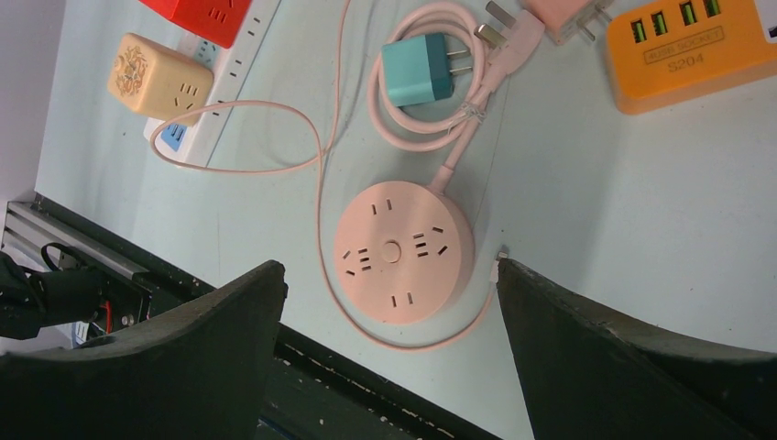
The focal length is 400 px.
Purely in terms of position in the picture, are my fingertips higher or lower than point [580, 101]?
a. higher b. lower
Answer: b.
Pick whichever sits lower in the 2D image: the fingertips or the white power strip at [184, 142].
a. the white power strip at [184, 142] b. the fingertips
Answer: b.
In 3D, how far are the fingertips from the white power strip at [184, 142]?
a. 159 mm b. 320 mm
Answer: b.
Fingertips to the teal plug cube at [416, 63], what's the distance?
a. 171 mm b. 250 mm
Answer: a.
